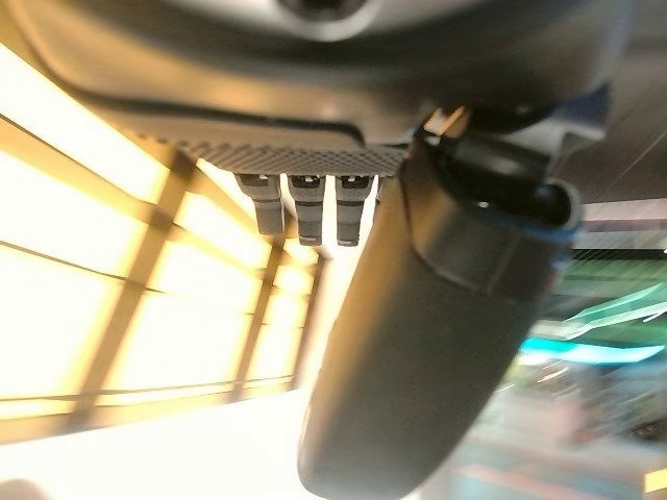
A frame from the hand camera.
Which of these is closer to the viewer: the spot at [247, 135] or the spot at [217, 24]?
The spot at [217, 24].
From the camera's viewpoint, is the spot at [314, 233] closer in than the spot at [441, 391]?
No.
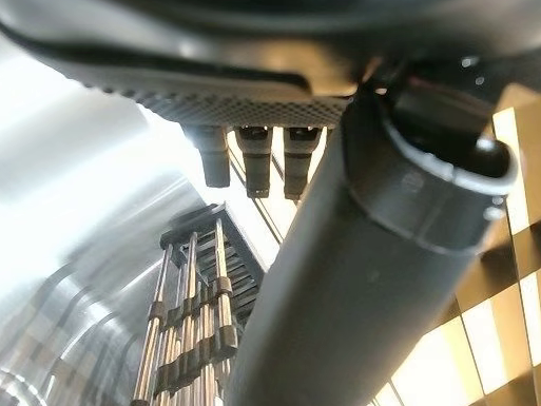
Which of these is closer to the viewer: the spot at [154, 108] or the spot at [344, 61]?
The spot at [344, 61].
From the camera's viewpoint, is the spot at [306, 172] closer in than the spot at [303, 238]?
No.
